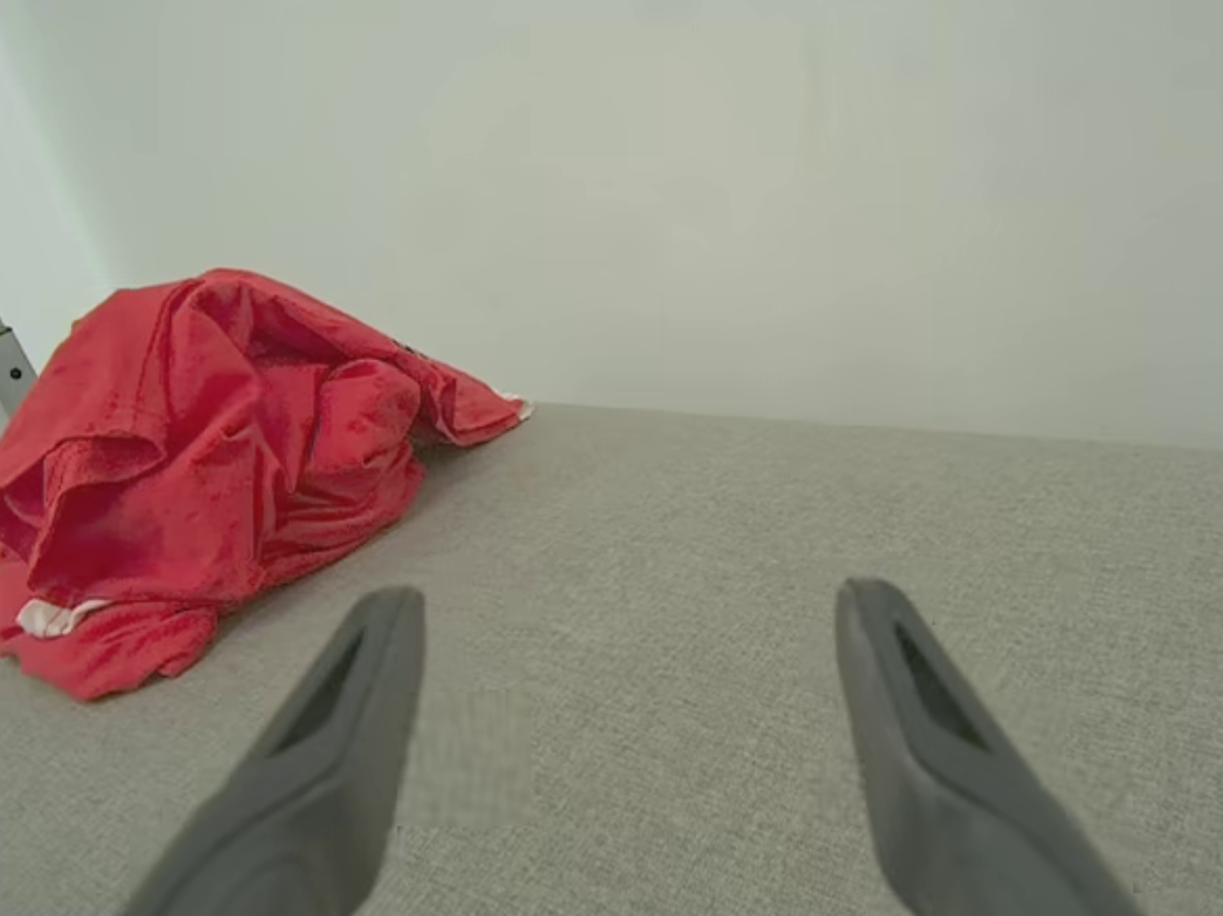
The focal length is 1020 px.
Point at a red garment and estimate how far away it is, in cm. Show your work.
Location: (205, 463)
Opposite edges: (101, 306), (294, 577)
Apparent size = sqrt((294 - 101)^2 + (577 - 306)^2) = 333 px
True size: about 12.3 cm
Distance = focal length * true size / apparent size = 1020 * 12.3 / 333 = 37.7 cm
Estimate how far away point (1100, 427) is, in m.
0.572
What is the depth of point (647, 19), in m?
0.607
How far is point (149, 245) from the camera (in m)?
1.028
